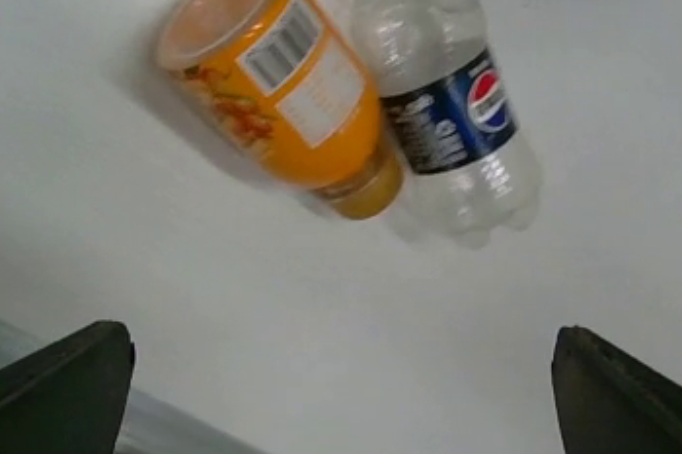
1. How far forward of the tool tip is the orange bottle, along the tool axis? [cm]
Looking down the gripper's axis, the fingertips are behind the orange bottle by 14.9 cm.
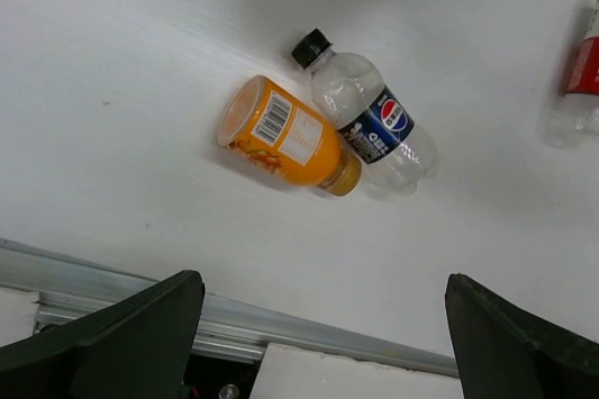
2. How far forward of the tool tip is the orange bottle, along the tool axis? [cm]
Looking down the gripper's axis, the fingertips are behind the orange bottle by 17.8 cm.
